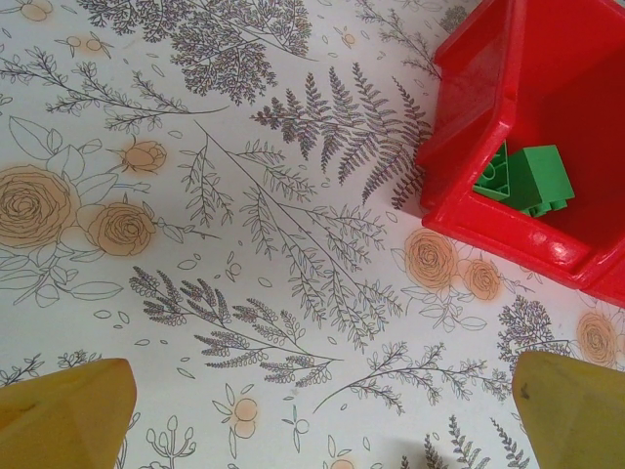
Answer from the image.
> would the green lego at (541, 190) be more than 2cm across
Yes
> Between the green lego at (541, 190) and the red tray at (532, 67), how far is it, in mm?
113mm
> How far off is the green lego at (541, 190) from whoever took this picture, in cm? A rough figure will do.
24cm
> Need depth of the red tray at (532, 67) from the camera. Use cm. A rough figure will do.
29cm
